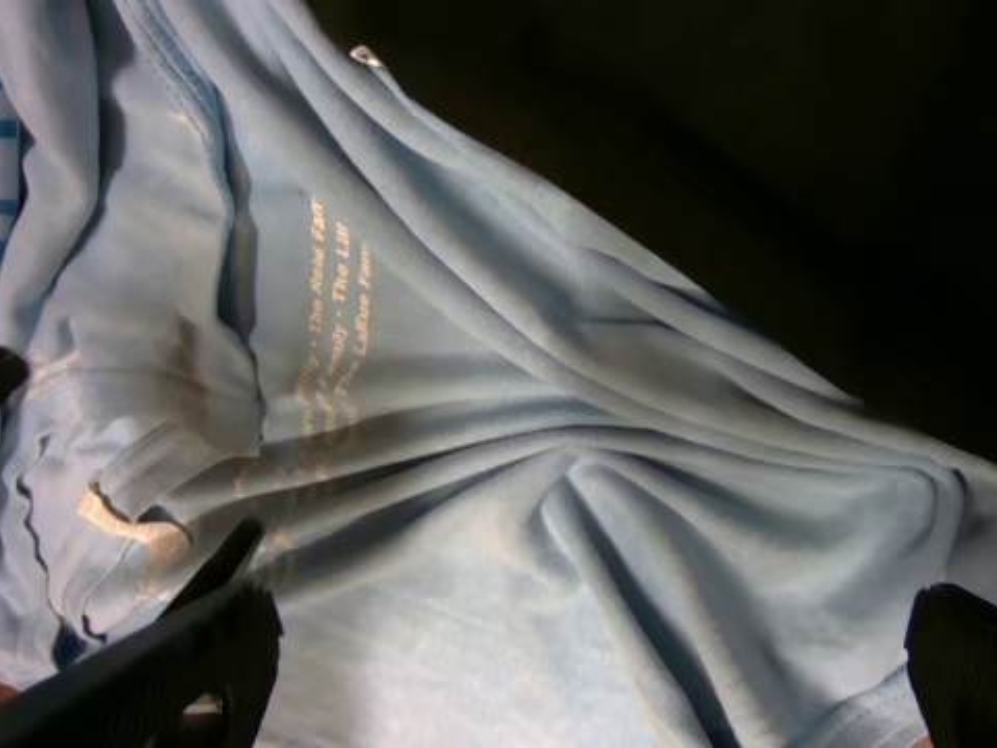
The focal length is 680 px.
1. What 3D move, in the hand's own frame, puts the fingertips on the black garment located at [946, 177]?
0.075 m to the right; 0.049 m up; 0.075 m forward
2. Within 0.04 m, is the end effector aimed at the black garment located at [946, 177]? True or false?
false
